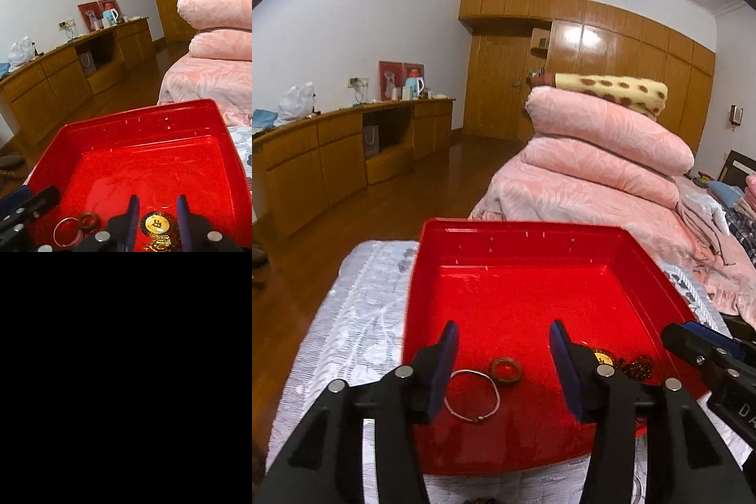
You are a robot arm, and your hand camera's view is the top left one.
The surface at <73, 46> has a depth from the camera of 162cm.
The gold pendant @ <157, 224> lies at a distance from the surface at <152, 191> of about 5cm.
The photo places the gold pendant @ <157, 224> at a depth of 18cm.
From the surface at <73, 46> to the surface at <117, 203> it is 169cm.
The distance from the camera to the surface at <92, 22> is 226cm.
The direct distance between the surface at <160, 22> and the surface at <127, 134> works out to 387cm.
The camera sees the surface at <152, 191> at a depth of 23cm.
